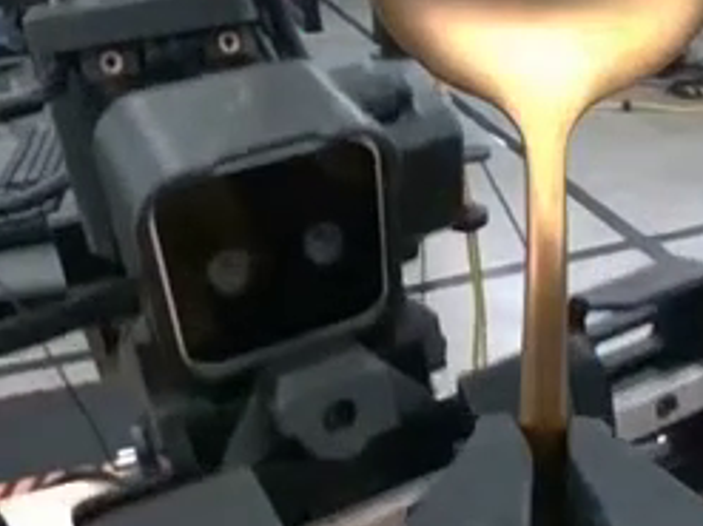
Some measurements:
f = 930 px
1. For this image, is the camera closer to the surface at x=673, y=1 or not, when compared with the surface at x=138, y=129?
Options: Yes | No
Yes
2. Could you figure out which of the surface at x=607, y=439 and the surface at x=397, y=214 is farther away?
Options: the surface at x=397, y=214 | the surface at x=607, y=439
the surface at x=397, y=214
3. Has the surface at x=234, y=282 got more than 20 cm of space between it and the camera?
Options: Yes | No
No
4. How far does the surface at x=172, y=120 lie from the point of view of this shot?
Options: 4.8 cm | 9.1 cm | 17.0 cm | 2.6 cm
17.0 cm
5. The surface at x=177, y=371 and the surface at x=172, y=120: distance?
Options: 0.7 cm | 2.5 cm | 4.6 cm | 1.3 cm
4.6 cm
6. Let me check the distance from the surface at x=673, y=1 to the surface at x=607, y=439.
Options: 1.6 cm | 4.7 cm | 2.7 cm | 8.1 cm
4.7 cm
7. Depth of the surface at x=177, y=371 from the viewer?
Options: 38.5 cm | 26.1 cm | 17.8 cm | 56.7 cm
17.8 cm
